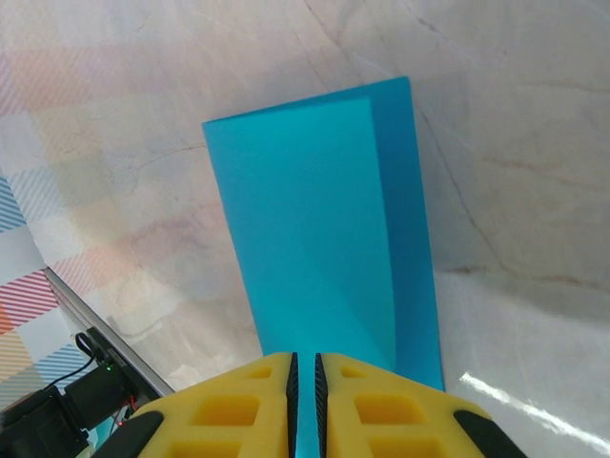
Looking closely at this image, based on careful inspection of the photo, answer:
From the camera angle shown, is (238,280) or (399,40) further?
(238,280)

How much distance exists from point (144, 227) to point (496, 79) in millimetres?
225

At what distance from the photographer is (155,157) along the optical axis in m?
0.197

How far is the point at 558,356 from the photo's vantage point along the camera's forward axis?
0.304 feet

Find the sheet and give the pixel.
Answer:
[315, 248]

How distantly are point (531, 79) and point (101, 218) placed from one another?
12.28 inches

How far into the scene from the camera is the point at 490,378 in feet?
0.357

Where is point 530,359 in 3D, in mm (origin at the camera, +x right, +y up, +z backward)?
(61, -34, -98)

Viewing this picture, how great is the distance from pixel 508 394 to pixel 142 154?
0.653 feet

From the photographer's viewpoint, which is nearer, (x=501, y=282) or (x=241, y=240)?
(x=501, y=282)

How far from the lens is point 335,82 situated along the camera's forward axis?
105 mm

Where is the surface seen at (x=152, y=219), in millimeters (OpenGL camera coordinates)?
(-93, 7, -233)

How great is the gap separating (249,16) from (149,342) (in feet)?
1.062

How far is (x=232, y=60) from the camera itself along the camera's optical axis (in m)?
0.129

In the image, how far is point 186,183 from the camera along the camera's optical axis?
18.6 cm

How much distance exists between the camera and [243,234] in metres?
0.143

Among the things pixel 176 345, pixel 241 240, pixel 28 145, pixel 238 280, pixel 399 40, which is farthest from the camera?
pixel 28 145

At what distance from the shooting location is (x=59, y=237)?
455 mm
